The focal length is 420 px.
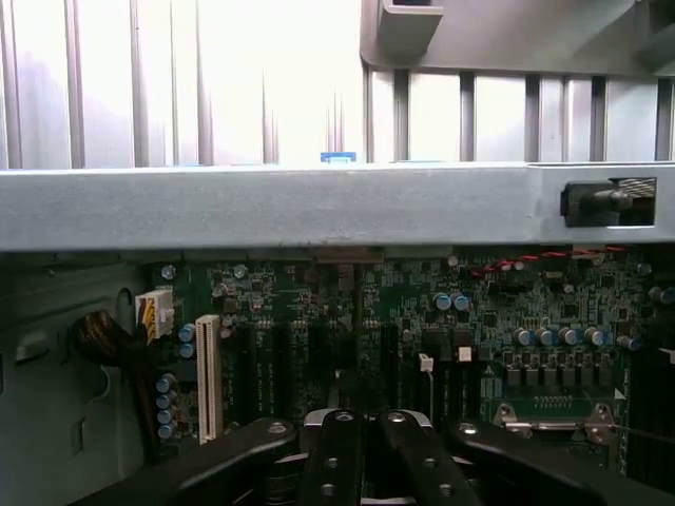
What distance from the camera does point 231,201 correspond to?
85 millimetres

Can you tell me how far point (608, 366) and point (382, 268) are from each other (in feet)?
0.465

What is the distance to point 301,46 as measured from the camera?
0.812ft

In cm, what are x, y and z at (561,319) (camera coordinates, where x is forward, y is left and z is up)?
(23.5, -12.9, -3.5)

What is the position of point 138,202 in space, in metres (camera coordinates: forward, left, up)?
(0.085, 0.041, 0.011)

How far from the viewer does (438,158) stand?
25.0 cm

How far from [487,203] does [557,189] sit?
1.5 cm

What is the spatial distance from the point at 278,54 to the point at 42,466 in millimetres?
236

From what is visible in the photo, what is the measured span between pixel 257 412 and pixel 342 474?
0.175 m

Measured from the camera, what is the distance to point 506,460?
0.090 m

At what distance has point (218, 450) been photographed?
3.54 inches

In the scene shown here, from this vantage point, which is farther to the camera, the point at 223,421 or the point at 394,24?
the point at 223,421

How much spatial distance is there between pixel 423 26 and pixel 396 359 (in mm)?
178

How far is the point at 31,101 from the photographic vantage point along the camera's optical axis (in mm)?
249

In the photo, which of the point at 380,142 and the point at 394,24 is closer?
the point at 394,24

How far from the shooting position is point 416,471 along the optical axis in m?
0.082

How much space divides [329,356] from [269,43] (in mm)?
189

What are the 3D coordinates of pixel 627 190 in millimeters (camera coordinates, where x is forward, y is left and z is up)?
(85, -60, 14)

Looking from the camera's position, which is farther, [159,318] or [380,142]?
[380,142]

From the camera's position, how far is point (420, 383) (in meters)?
0.229

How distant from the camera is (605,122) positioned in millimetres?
249
